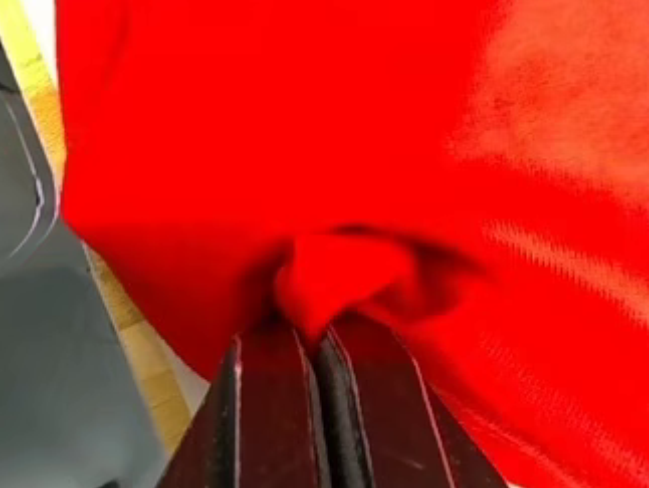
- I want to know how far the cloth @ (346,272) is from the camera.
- Somewhere near 9 centimeters.
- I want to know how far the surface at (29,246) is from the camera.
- Somewhere near 37 centimeters.
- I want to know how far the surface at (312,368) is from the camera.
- Somewhere near 8 centimeters.
